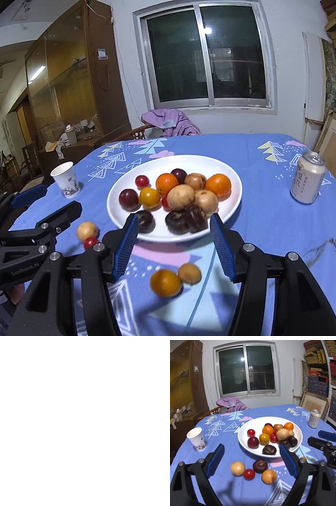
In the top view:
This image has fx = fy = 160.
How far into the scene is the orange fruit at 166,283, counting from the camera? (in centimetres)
13.9
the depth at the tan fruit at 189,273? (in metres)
0.155
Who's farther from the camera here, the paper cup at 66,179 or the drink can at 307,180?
paper cup
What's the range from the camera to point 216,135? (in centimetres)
56.4
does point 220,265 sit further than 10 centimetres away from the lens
yes
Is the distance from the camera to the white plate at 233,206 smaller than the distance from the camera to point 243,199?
yes
